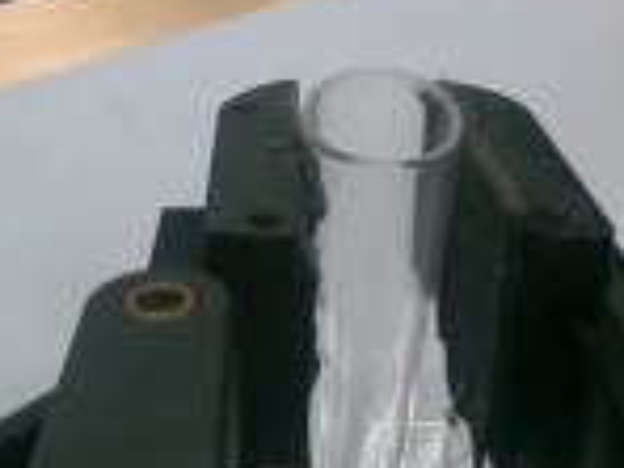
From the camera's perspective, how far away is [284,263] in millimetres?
82

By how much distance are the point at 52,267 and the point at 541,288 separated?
0.277 meters

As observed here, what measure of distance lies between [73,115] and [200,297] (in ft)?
1.117

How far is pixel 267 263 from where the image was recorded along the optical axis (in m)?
0.081

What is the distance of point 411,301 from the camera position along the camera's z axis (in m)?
0.098

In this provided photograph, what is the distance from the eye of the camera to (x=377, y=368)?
101 mm

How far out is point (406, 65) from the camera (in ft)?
1.443

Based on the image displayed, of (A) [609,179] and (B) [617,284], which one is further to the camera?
(A) [609,179]

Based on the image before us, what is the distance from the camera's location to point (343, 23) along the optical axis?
1.526ft

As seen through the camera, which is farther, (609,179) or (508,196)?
(609,179)

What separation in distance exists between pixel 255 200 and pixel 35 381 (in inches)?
9.31

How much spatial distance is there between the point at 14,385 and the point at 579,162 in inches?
9.69

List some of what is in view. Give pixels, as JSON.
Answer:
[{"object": "clear glass test tube", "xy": [373, 339]}]

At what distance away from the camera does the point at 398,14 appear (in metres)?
0.473

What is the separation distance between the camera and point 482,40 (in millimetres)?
460

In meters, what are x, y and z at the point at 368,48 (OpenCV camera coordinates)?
(0.028, -0.092, 0.450)

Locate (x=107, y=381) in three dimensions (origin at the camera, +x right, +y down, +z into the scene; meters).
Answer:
(-0.015, 0.010, 0.066)
